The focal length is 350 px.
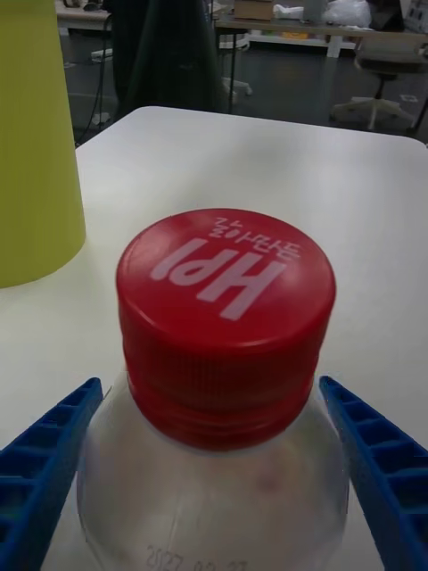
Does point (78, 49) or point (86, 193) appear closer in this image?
point (86, 193)

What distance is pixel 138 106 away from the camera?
4.155 ft

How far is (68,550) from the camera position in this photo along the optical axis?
19.1 centimetres

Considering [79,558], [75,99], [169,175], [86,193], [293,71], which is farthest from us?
[293,71]

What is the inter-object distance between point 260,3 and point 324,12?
415mm

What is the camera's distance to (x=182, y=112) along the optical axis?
78.2 cm

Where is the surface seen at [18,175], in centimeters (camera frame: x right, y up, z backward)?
(-16.0, 9.2, -28.5)

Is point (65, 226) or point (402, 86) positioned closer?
point (65, 226)

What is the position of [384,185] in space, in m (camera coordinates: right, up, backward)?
(0.268, 0.159, -0.542)

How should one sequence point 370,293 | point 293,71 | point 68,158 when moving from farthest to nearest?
point 293,71 → point 370,293 → point 68,158

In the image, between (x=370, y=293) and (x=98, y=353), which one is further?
(x=370, y=293)

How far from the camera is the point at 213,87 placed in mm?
1220

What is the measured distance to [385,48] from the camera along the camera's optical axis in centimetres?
266.1

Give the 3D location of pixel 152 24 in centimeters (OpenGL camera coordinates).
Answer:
(-19.2, 83.5, -110.3)

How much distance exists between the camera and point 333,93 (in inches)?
158.13

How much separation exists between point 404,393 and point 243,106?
3856 mm

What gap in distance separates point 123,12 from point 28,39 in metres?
1.214

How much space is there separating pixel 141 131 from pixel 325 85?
14.531 feet

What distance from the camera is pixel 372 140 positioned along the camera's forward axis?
2.247 feet

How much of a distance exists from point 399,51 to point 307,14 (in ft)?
3.024

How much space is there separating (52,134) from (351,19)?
8.755 ft

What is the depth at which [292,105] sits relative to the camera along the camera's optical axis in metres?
3.634

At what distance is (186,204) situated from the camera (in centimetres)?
47.6
